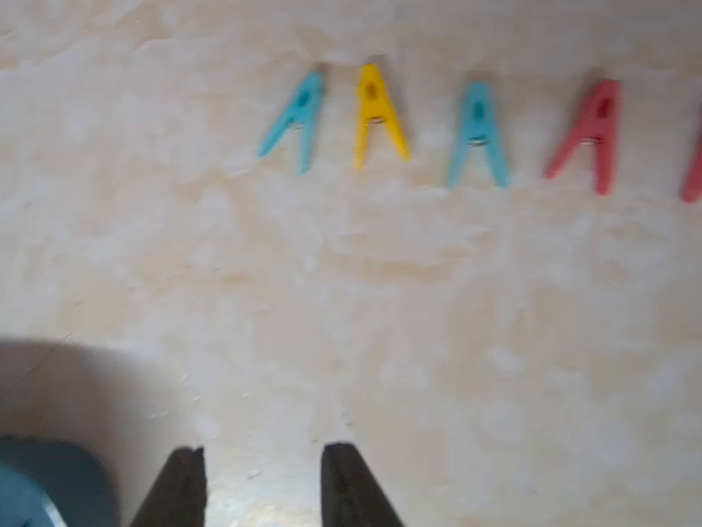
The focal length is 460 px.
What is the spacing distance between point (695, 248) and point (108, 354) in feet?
1.084

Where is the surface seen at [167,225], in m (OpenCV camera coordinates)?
(-0.116, -0.022, 0.271)

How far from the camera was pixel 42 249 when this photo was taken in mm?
270

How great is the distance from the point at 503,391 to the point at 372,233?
0.105 meters

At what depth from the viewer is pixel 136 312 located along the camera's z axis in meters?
0.271

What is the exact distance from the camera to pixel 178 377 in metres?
0.272

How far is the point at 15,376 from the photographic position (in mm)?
270

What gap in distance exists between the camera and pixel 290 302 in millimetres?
273

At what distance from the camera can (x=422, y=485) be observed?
0.903 ft

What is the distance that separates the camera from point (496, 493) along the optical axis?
0.905 feet

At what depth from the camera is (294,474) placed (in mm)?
274

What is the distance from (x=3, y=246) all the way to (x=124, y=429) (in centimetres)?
14.1

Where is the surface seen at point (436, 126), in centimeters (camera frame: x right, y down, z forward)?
(4.6, -7.4, 27.4)

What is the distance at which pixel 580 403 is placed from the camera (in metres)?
0.276

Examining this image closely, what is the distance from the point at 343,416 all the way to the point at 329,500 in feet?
0.603

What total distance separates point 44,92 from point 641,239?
0.366 meters

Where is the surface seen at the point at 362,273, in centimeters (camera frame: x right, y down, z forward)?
(0.4, 0.4, 27.4)

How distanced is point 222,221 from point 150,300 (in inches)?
2.56
